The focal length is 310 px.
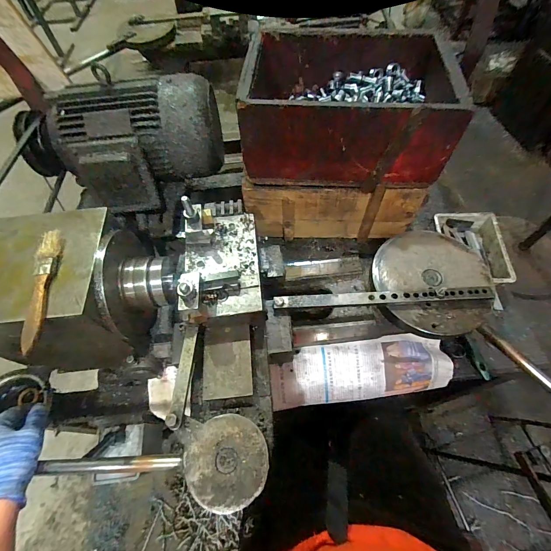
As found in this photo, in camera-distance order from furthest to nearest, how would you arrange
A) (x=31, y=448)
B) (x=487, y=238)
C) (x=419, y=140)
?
1. (x=487, y=238)
2. (x=419, y=140)
3. (x=31, y=448)

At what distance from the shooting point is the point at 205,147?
596mm

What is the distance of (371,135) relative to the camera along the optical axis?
0.49m

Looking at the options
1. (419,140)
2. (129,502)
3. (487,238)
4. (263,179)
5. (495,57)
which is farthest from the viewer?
(495,57)

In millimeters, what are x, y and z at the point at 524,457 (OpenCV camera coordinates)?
(465, 339, 577)

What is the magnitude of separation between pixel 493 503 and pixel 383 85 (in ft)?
4.36

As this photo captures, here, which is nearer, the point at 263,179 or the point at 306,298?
the point at 306,298

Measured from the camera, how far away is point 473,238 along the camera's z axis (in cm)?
67.5

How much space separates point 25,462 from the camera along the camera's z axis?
370 mm

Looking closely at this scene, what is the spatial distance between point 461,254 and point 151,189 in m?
0.57

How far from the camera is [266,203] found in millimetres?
632

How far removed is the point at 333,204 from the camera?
0.62 meters

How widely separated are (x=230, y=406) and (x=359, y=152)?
0.44 m

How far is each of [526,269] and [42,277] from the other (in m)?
1.85

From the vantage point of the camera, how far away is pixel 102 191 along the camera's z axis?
0.57 m

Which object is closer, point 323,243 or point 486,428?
point 323,243

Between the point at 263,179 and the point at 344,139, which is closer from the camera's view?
the point at 344,139

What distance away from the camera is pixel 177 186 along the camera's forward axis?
664 millimetres

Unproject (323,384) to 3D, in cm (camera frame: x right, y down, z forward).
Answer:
(8.6, 19.5, 55.2)

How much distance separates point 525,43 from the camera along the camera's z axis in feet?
6.31

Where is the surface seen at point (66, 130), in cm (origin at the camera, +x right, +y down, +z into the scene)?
(-38.4, -26.7, 56.7)

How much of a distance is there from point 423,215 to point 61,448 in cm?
155.7

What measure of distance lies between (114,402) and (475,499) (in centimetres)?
120.6
